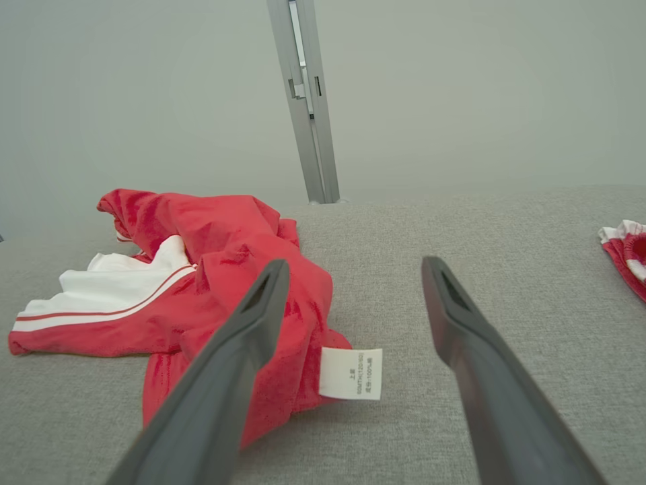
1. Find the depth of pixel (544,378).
roughly 19.2 centimeters
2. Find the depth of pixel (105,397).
roughly 23.3 centimeters
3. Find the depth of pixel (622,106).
roughly 57.4 centimeters
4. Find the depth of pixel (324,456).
roughly 17.8 centimeters
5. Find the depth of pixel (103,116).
roughly 75.8 centimeters
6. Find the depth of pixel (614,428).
roughly 16.3 centimeters
